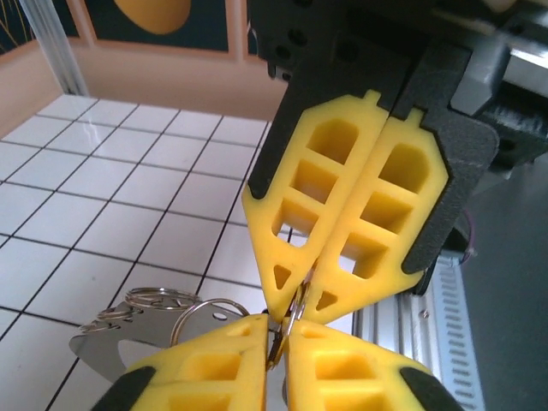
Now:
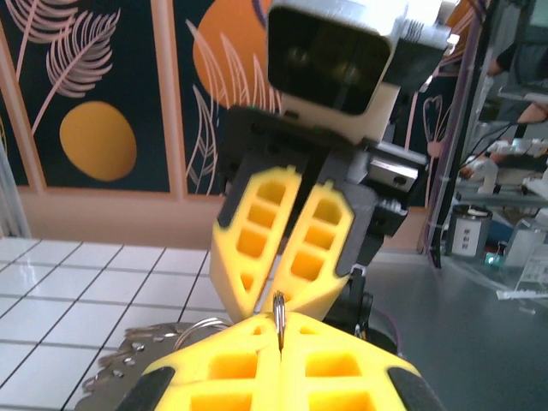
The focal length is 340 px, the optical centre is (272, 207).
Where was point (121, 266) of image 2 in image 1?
[179, 132]
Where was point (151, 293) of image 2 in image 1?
[210, 161]
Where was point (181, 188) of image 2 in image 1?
[241, 48]
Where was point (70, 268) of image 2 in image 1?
[130, 130]
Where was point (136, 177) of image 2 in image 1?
[190, 31]
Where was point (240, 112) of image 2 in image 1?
moved
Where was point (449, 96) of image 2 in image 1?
out of view
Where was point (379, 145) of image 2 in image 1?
moved
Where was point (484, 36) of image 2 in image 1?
out of view
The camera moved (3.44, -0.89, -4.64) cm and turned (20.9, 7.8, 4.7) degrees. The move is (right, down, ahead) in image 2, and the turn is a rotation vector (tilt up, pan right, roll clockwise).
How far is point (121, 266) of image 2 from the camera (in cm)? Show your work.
Match in image 1: (179, 132)
Lens distortion: small
Corrected for the turn = (179, 132) rotated by (-20.9, -7.8, -4.7) degrees = (127, 267)
Shift in x = 127 − 121 = 6 px, too small to triangulate
Depth by eye ≈ 70.9 cm
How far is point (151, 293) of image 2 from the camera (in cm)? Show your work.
Match in image 1: (210, 161)
Lens distortion: small
Corrected for the turn = (210, 161) rotated by (-20.9, -7.8, -4.7) degrees = (160, 295)
Shift in x = 160 − 151 = 9 px, too small to triangulate
Depth by eye ≈ 63.8 cm
